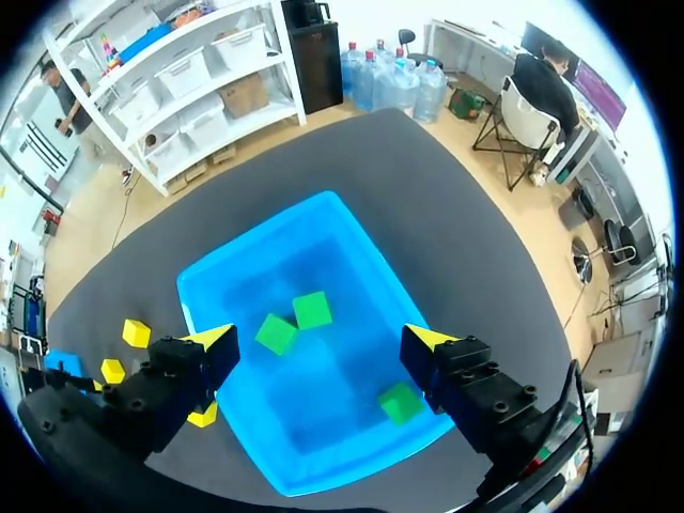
Query: I'd like the distance from the camera to the spot at column 314, row 245.
Result: about 24.8 cm
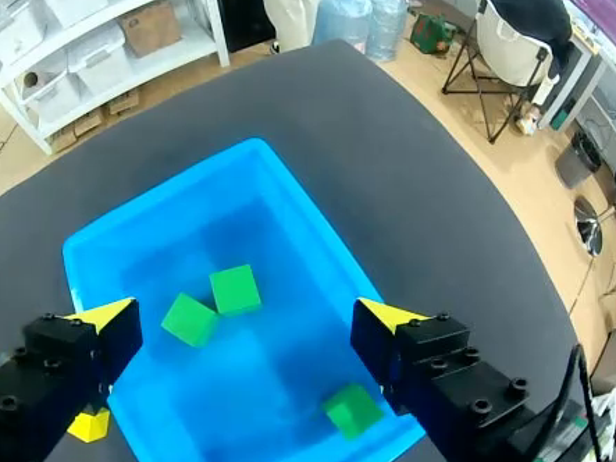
Query: I'd like the distance from the camera to the spot at column 210, row 6.
Result: about 100.1 cm
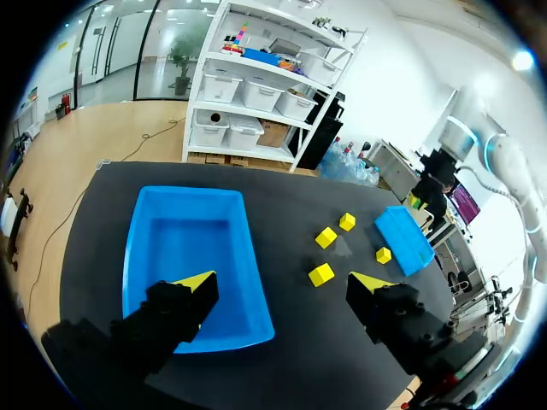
Query: I'd like the distance from the camera to the spot at column 413, row 138.
Result: about 247.7 cm
